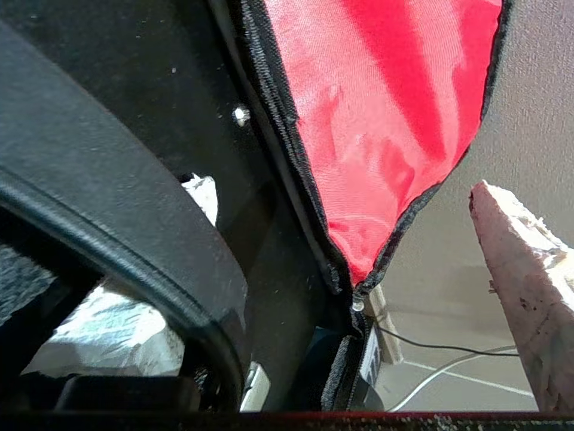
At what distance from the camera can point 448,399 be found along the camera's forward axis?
67.1 cm

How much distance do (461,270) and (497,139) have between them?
232 millimetres

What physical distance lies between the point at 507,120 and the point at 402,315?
1.525 feet

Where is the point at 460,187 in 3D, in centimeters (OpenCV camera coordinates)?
(17.9, -2.9, 38.7)

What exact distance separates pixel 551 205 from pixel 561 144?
0.248 feet

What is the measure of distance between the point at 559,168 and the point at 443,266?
0.225m

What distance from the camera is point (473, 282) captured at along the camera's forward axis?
0.513 metres

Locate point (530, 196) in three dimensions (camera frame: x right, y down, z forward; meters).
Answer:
(0.234, -0.019, 0.354)

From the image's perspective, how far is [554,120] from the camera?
0.287 m

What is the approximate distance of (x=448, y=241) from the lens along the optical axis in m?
0.466

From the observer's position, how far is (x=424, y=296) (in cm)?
59.8

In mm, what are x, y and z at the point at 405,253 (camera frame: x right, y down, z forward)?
(167, 53, 532)

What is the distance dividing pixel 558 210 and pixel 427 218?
137 millimetres

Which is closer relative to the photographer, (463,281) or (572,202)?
(572,202)

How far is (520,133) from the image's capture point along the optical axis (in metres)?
0.310

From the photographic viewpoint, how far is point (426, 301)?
1.995 ft

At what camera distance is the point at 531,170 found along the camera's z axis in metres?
0.331

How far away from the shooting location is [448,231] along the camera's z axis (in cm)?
45.0

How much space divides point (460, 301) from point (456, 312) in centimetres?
4.3
